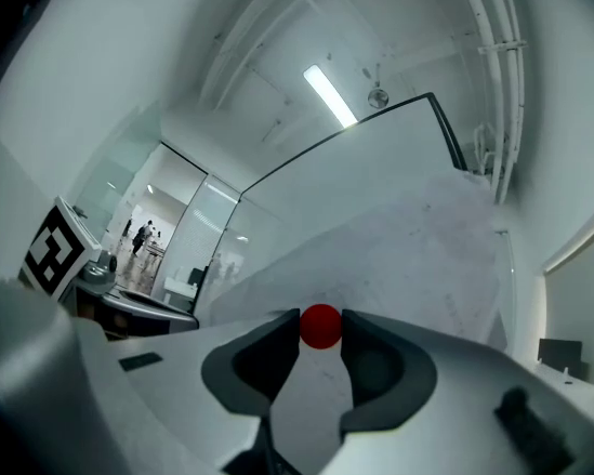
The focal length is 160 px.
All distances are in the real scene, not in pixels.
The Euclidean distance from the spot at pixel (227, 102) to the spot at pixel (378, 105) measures 2.589 m.
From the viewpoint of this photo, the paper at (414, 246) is 0.178 m away.
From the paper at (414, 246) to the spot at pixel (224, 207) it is 2.755 m.
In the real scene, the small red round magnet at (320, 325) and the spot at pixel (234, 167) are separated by 3.069 m, point to point.
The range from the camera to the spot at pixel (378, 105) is 1.151 m.
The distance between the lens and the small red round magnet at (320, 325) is 0.100 m.
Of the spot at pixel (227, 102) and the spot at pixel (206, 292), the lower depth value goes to the spot at pixel (206, 292).
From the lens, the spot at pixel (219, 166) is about 2.515 m away.
